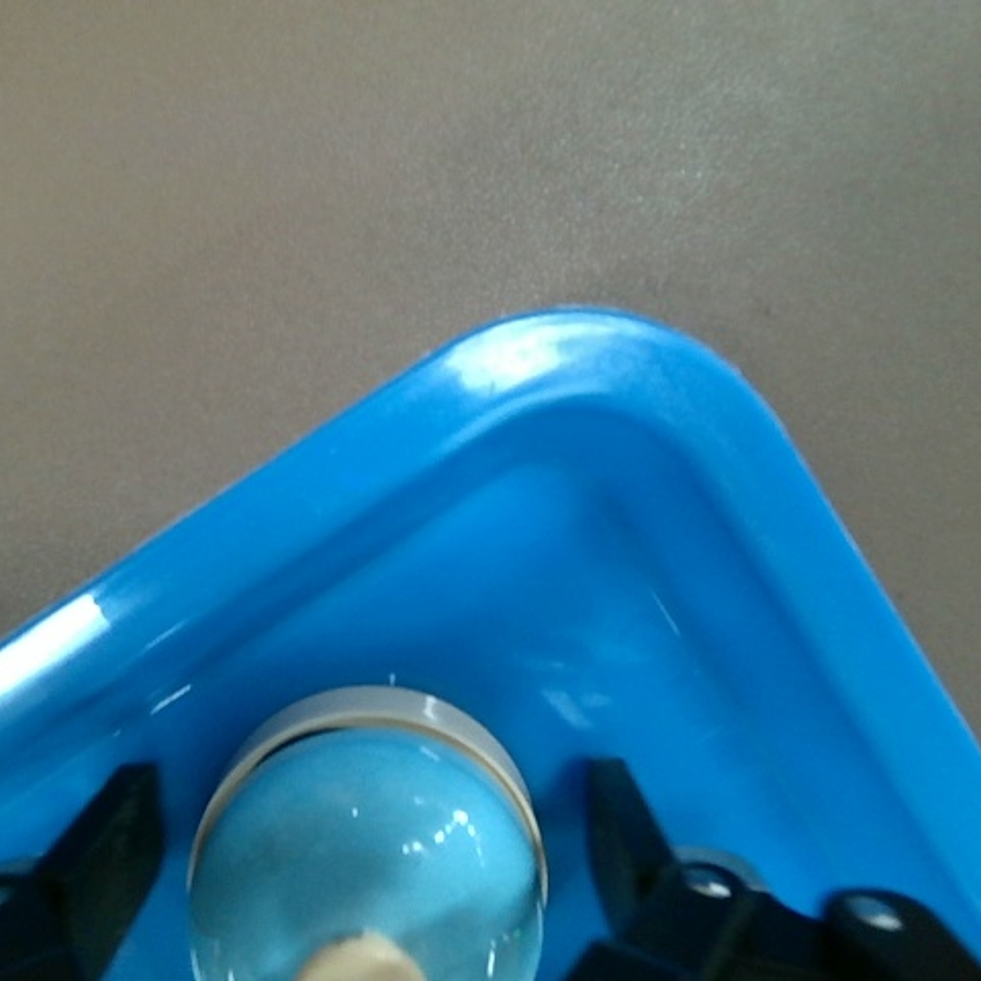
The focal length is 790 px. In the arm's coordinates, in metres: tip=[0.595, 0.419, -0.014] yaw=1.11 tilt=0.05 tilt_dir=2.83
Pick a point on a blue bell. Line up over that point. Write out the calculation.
Blue bell: pixel (370, 847)
Spot straight below the gripper: (371, 781)
Error right in the image ≈ 0.003 m
Error up in the image ≈ 0.010 m (as if seen from straight overhead; perspective puts the point's pixel below the landing spot)
Image right, in the arm's axes = (cos(yaw), sin(yaw)) = (cos(1.11), sin(1.11)) = (0.445, 0.896)
Image up, in the arm's axes = (-sin(yaw), cos(yaw)) = (-0.896, 0.445)
Move = error right × image right + error up × image up = 0.003 × (0.445, 0.896) + 0.010 × (-0.896, 0.445) = (-0.008, 0.007) m
Goal = tip + move = (0.595, 0.419) + (-0.008, 0.007) = (0.587, 0.426) m
Distance to move = √((-0.008)² + 0.007²) = 0.011 m
Lined up already (within 0.02 m)? 0.011 < 0.02, so yes
